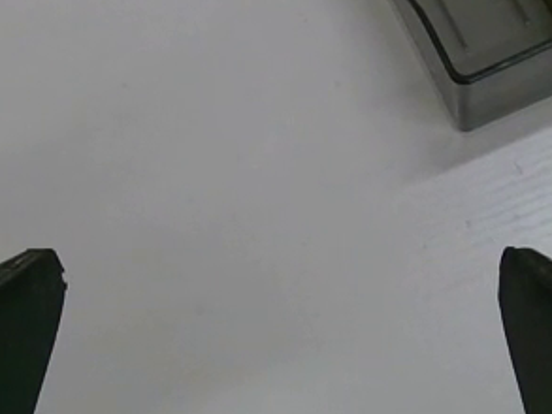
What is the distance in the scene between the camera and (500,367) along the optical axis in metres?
0.307

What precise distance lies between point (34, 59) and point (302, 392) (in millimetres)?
232

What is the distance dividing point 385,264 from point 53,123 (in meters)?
0.191

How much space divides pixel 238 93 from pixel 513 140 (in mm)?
136

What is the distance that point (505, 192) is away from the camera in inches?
12.87

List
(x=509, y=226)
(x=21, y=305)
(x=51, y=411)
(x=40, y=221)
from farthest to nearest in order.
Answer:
(x=40, y=221) > (x=51, y=411) > (x=509, y=226) > (x=21, y=305)

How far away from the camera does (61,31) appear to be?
408mm

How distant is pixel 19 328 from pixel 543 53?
22.2 centimetres

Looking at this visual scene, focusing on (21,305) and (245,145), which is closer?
(21,305)

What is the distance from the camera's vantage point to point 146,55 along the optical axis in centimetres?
39.1

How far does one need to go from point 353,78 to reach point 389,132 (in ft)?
0.113

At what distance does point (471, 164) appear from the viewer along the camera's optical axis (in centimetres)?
33.4

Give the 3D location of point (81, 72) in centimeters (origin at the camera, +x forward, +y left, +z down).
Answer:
(39.7, 10.4, -7.2)

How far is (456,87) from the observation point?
0.287 metres

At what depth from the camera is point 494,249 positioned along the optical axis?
32.1 cm

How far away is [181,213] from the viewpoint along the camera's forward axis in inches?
14.20

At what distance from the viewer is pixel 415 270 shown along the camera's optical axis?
327mm

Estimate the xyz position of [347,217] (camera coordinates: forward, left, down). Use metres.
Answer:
(0.341, -0.033, 0.005)

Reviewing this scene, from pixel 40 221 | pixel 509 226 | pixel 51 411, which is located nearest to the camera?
pixel 509 226

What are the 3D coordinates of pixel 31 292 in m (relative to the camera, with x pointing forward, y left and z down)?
(0.140, 0.046, 0.016)

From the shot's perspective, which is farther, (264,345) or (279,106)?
(279,106)

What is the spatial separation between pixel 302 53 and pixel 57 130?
0.443 ft

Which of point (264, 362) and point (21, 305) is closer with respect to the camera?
point (21, 305)
